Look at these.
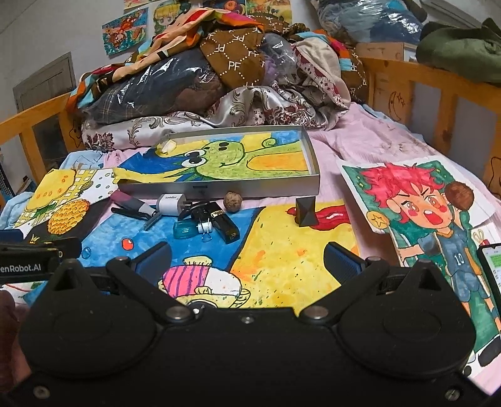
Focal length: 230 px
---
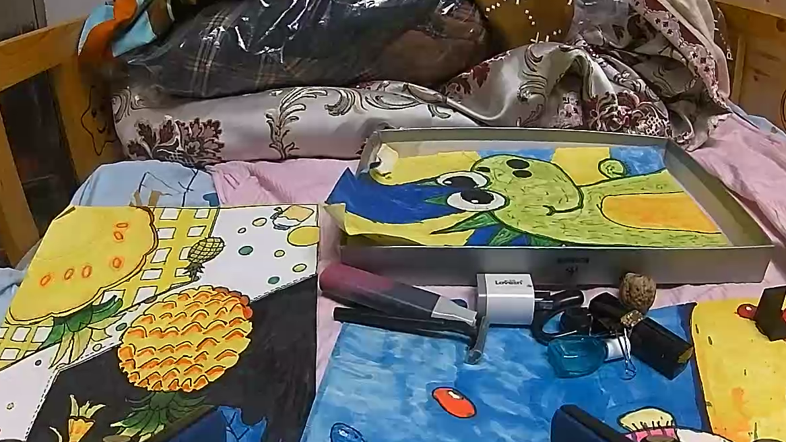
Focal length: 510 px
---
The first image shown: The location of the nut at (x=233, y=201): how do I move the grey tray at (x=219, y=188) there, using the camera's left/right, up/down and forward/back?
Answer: Right: 1.0 inches, down: 0.8 inches and back: 1.3 inches
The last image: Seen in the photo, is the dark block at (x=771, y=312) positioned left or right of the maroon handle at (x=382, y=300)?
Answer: Right
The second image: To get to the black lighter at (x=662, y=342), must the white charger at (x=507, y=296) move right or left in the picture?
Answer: Right
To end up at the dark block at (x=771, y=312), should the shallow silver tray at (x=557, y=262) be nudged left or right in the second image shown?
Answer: Right
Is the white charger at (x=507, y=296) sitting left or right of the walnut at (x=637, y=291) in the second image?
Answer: Left
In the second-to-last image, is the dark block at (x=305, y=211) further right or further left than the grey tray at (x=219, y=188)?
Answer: Right
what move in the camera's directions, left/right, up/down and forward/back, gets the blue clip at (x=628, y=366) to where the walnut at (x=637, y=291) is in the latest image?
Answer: Right: 1.0 inches, up: 1.9 inches and forward: 1.4 inches
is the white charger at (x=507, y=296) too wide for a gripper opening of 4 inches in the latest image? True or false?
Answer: False
